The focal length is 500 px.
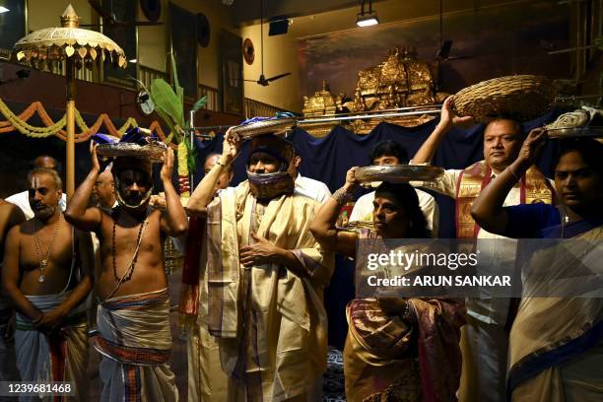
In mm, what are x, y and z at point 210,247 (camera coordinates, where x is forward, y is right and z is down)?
(2627, -483, 248)

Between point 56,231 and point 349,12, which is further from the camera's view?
point 349,12

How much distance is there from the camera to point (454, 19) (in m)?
12.0

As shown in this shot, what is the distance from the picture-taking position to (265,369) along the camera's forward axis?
245 cm

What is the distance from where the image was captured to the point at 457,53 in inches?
473

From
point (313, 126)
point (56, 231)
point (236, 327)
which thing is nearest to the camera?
point (236, 327)

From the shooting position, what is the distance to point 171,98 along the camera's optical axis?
4.32 m

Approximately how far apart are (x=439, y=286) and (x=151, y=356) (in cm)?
164

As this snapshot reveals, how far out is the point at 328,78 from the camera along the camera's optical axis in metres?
13.5

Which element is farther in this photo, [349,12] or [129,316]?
[349,12]

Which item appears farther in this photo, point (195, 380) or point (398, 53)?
point (398, 53)

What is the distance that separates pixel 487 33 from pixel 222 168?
10.9 m

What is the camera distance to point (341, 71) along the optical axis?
44.0ft

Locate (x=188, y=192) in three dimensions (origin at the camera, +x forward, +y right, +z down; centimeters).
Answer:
(372, -85, -6)

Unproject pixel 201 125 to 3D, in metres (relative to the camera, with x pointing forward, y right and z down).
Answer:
(10.18, -2.05, -1.55)

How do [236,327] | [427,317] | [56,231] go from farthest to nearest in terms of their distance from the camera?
[56,231] → [236,327] → [427,317]

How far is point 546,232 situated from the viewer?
1813 mm

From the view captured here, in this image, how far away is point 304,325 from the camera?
7.92 feet

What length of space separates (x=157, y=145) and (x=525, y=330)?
2.05m

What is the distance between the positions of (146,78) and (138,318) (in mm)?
8083

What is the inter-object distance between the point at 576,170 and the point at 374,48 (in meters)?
12.0

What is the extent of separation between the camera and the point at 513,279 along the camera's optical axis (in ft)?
6.05

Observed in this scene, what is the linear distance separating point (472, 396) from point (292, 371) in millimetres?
983
